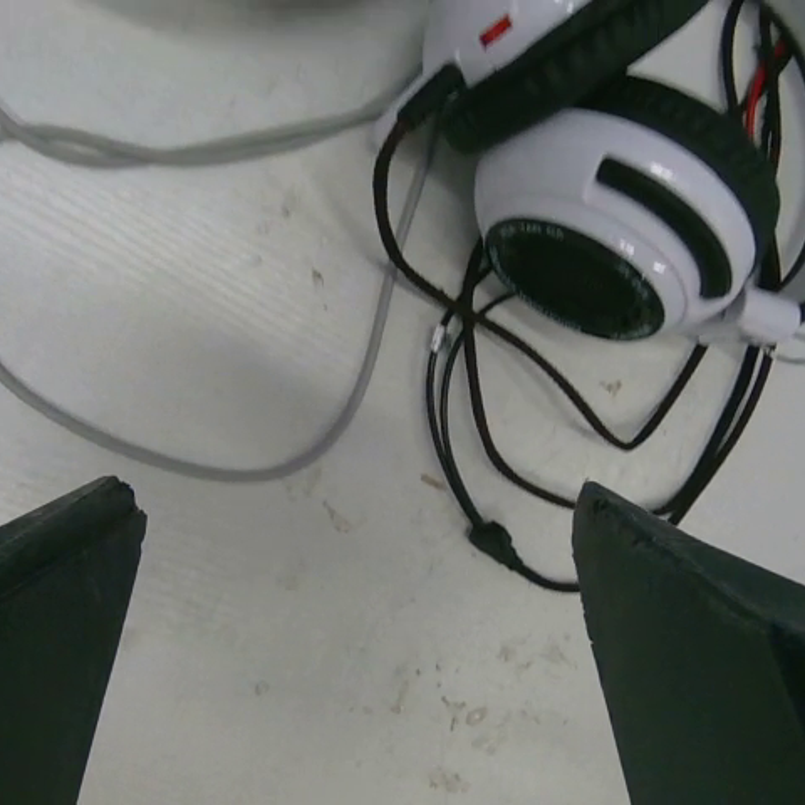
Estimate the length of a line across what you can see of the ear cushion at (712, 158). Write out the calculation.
Physical size ≈ 6.5 cm
Edge pixels: (619, 81), (777, 213)
Size in pixels = √((777 − 619)² + (213 − 81)²) = 206 px
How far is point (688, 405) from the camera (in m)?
0.337
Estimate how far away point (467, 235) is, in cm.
29.5
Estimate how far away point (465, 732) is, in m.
0.329
